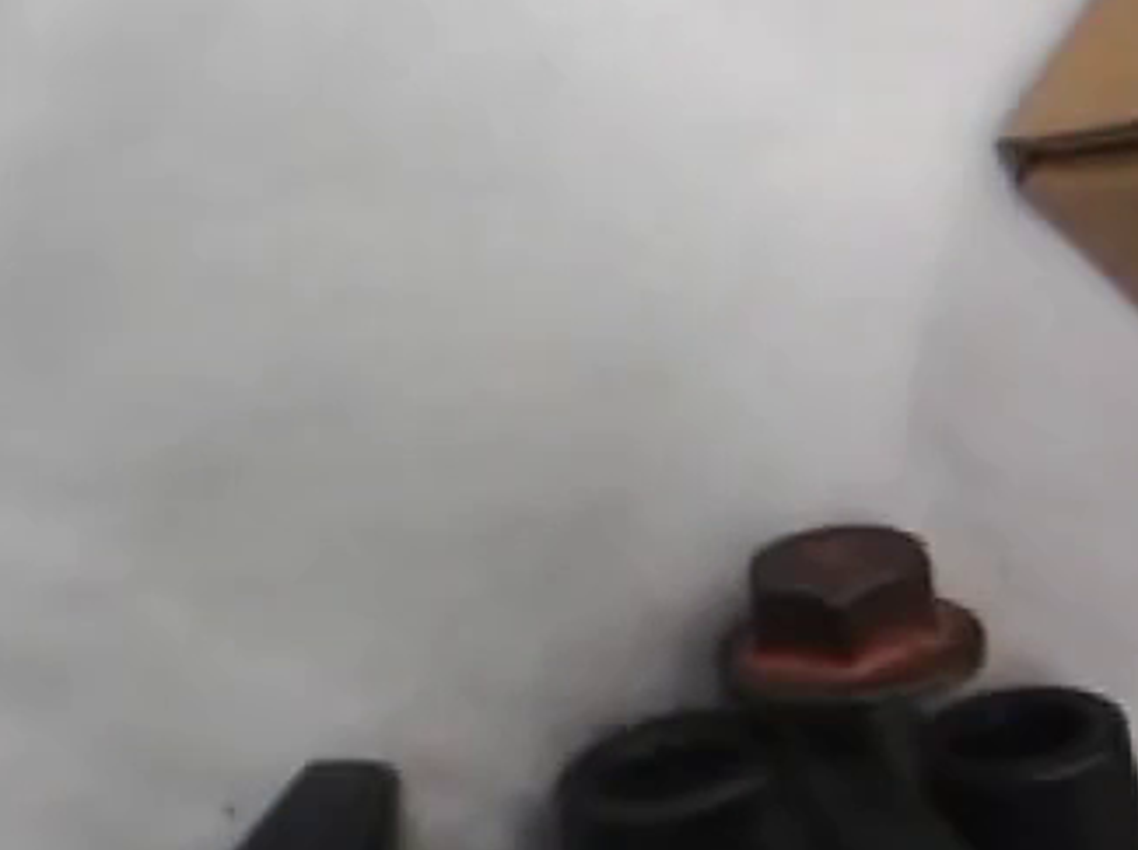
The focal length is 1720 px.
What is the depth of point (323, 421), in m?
0.129
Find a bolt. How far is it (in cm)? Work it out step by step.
Pixel: (845, 624)
Endpoints: (751, 615), (971, 615)
Size in the image = 971 - 751 = 220 px
Physical size ≈ 1.8 cm
Distance from the camera = focal length × physical size / size in the image = 1720 × 1.8 / 220 = 14.1 cm
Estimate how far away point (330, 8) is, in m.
0.127
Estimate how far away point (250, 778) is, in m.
0.129
